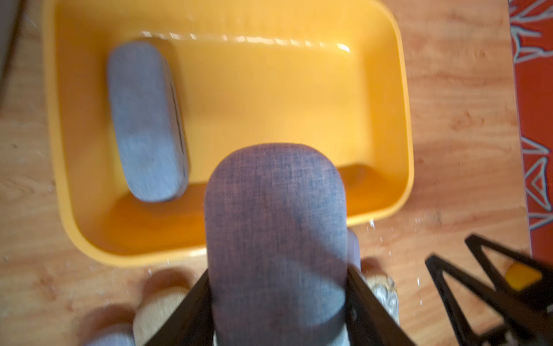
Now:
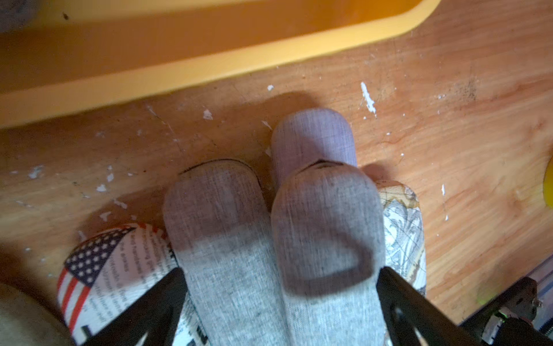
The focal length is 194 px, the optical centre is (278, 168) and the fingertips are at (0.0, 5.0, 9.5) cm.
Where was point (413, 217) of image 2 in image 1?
[391, 297]
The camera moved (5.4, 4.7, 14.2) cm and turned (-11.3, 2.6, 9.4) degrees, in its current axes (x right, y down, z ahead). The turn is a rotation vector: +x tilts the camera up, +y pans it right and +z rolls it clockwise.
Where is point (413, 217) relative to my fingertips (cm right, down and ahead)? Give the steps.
Match in image 1: (391, 297)
Lens distortion: small
With the camera's turn undone = (391, 297) rotated by (11.3, -2.6, -9.4) degrees = (384, 229)
Disparity in x = 384 - 413 = -29 px
Pixels from centre = 384 - 278 = 106 px
Depth = (focal length * move right - pixels from centre * move ahead) / disparity = (194 * 5.4 - 106 * 14.2) / (-29) = (1047.6 - 1505.2) / (-29) = -457.6 / (-29) = 15.8 cm
Right of the camera: about 10.9 cm
Down from the camera: about 3.8 cm
Offset = (right, down, depth) - fingertips = (10.9, 3.8, 15.8) - (0.0, 5.0, 9.5) = (10.9, -1.2, 6.3) cm
Between the fingers? no
